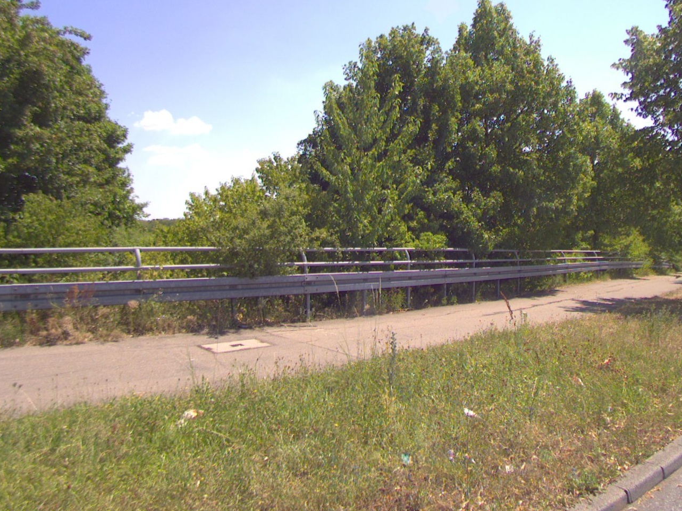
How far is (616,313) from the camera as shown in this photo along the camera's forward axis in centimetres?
966

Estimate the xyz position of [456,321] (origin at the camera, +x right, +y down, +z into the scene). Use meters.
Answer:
(1.94, 1.05, 8.79)

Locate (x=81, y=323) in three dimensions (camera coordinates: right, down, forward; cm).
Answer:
(-329, 83, 682)

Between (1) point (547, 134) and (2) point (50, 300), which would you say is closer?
(2) point (50, 300)

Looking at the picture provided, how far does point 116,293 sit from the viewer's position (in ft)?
23.3

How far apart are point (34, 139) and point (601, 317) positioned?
32.9 ft

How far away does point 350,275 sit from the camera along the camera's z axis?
9262mm

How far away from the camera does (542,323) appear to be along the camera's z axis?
7676mm

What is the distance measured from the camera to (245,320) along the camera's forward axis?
27.2 feet

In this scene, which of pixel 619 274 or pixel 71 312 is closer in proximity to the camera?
pixel 71 312

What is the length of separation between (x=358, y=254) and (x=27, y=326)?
626cm

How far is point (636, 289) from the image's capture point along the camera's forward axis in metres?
15.7

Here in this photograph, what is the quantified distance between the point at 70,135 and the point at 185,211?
99.7 inches

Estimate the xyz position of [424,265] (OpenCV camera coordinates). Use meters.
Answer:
(1.85, 0.21, 11.55)

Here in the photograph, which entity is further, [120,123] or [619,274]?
[619,274]

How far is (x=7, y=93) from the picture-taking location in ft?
31.0

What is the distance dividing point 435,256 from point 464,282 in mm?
1196

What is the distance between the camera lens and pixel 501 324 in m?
8.27

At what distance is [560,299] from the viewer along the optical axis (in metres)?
12.3

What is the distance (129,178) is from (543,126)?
11.4 m

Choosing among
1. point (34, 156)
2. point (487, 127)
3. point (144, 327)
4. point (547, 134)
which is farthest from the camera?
point (487, 127)

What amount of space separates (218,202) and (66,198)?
271cm

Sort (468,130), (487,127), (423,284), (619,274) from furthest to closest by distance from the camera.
(619,274)
(487,127)
(468,130)
(423,284)
